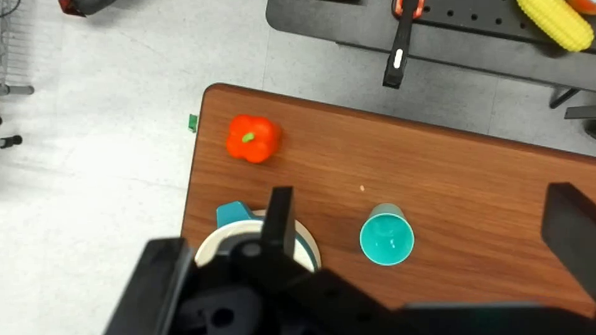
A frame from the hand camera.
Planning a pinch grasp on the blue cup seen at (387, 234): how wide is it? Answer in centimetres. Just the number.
4.9
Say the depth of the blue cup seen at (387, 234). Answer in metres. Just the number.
0.434
